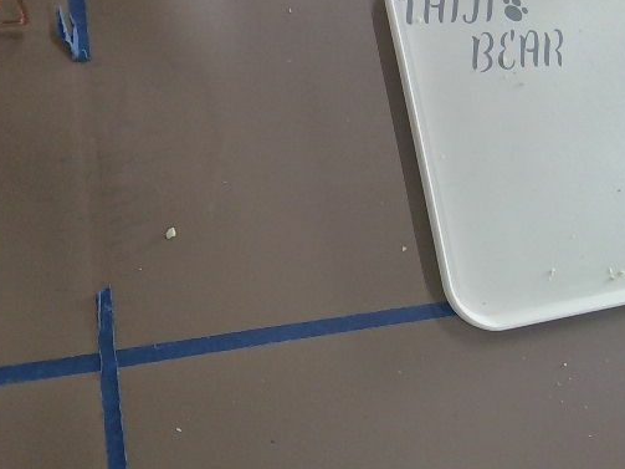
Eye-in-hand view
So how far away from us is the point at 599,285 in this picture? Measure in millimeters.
approximately 404 mm

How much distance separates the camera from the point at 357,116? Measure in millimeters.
approximately 383 mm

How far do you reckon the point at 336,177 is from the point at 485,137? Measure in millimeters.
approximately 114 mm

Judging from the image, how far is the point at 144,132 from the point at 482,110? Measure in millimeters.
approximately 229 mm

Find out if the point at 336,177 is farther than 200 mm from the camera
yes

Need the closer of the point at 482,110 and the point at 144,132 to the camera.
the point at 144,132

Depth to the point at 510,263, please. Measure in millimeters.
approximately 389 mm

